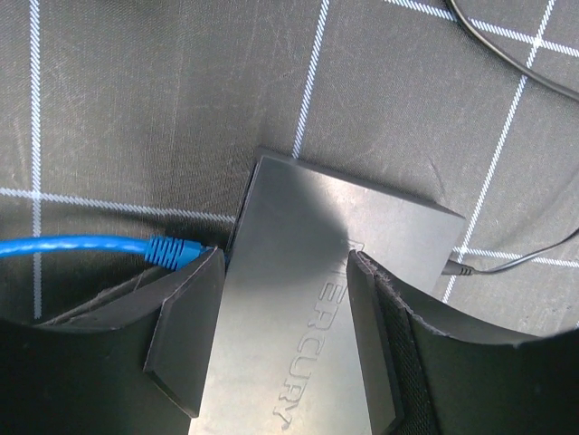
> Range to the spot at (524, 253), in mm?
204 mm
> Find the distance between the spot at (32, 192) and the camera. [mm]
151 mm
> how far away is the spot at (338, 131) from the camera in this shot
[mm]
164 mm
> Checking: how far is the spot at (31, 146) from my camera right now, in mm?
145 mm
